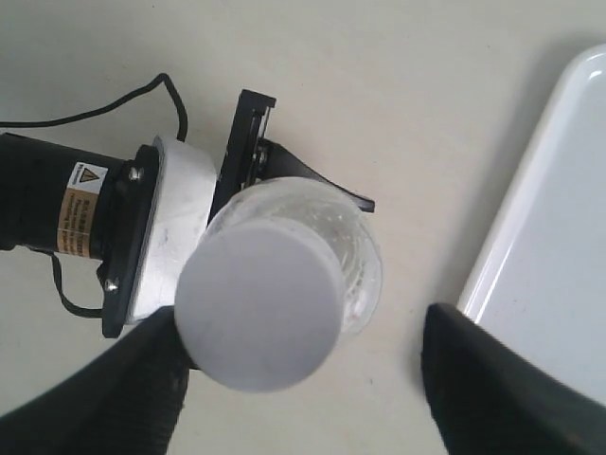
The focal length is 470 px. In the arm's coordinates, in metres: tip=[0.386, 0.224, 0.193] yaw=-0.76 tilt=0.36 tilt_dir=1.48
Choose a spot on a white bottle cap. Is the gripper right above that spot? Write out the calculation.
White bottle cap: at (261, 288)
Where the gripper would land: (307, 340)
Gap right in the image ≈ -0.007 m
Gap up in the image ≈ 0.018 m
Image right, in the arm's axes = (cos(yaw), sin(yaw)) = (cos(-0.76), sin(-0.76)) = (0.725, -0.689)
Image up, in the arm's axes = (-sin(yaw), cos(yaw)) = (0.689, 0.725)
Move = gap right × image right + gap up × image up = -0.007 × (0.725, -0.689) + 0.018 × (0.689, 0.725) = (0.007, 0.018) m
Target = tip + move = (0.386, 0.224) + (0.007, 0.018) = (0.393, 0.242) m
Distance to move = √(0.007² + 0.018²) = 0.019 m
Lined up (within 0.02 m)? 0.019 < 0.02, so yes
